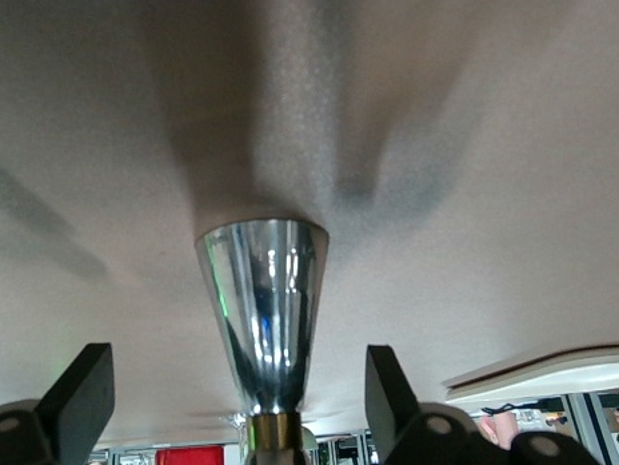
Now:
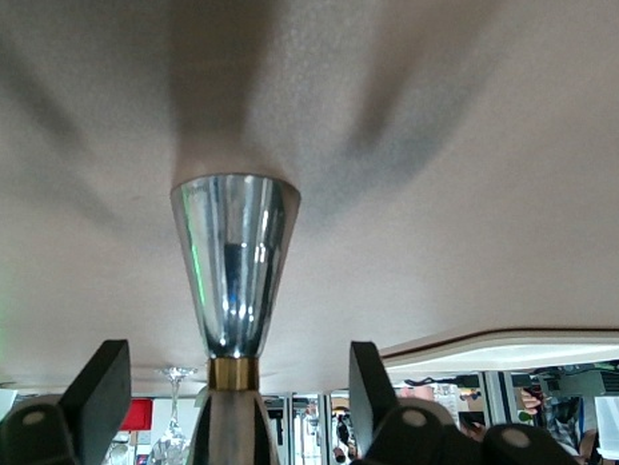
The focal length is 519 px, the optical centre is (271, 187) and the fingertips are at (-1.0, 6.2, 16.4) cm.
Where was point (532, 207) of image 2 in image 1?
[582, 220]
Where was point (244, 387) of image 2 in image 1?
[286, 445]
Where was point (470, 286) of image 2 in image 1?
[532, 308]
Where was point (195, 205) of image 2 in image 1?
[219, 255]
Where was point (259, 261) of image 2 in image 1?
[291, 305]
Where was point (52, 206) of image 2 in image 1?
[81, 269]
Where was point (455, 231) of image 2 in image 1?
[502, 253]
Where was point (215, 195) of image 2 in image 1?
[239, 243]
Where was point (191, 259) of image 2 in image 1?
[220, 311]
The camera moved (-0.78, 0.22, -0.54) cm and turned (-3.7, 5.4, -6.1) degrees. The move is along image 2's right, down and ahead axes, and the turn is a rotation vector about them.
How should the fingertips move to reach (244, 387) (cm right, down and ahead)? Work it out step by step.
Match in image 1: (286, 445)
Lens distortion: small
Corrected for the turn = (286, 445) rotated by (3.7, -5.4, 6.1) degrees = (212, 403)
Disparity in x = 212 - 244 = -32 px
Pixels from centre = 212 - 271 = -59 px
Depth = (focal length * move right - pixels from centre * move ahead) / disparity = (519 * (-0.78) - (-59) * (-0.54)) / (-32) = (-404.82 - 31.86) / (-32) = -436.68 / (-32) = 13.6 cm
Right of the camera = (x - centre x) * depth / focal length = (244 - 271) * 13.6 / 519 = -0.7 cm
Down from the camera = (y - centre y) * depth / focal length = (387 - 187) * 13.6 / 519 = 5.2 cm
Offset = (right, down, depth) - fingertips = (-0.7, 5.2, 13.6) - (-1.0, 6.2, 16.4) = (0.3, -1.0, -2.8) cm
Between the fingers? maybe
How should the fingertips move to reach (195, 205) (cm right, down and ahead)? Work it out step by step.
Match in image 1: (219, 255)
Lens distortion: small
Corrected for the turn = (219, 255) rotated by (3.7, -5.4, 6.1) degrees = (164, 213)
Disparity in x = 164 - 195 = -31 px
Pixels from centre = 164 - 271 = -107 px
Depth = (focal length * move right - pixels from centre * move ahead) / disparity = (519 * (-0.78) - (-107) * (-0.54)) / (-31) = (-404.82 - 57.78) / (-31) = -462.6 / (-31) = 14.9 cm
Right of the camera = (x - centre x) * depth / focal length = (195 - 271) * 14.9 / 519 = -2.2 cm
Down from the camera = (y - centre y) * depth / focal length = (205 - 187) * 14.9 / 519 = 0.5 cm
Offset = (right, down, depth) - fingertips = (-2.2, 0.5, 14.9) - (-1.0, 6.2, 16.4) = (-1.2, -5.7, -1.5) cm
Between the fingers? no
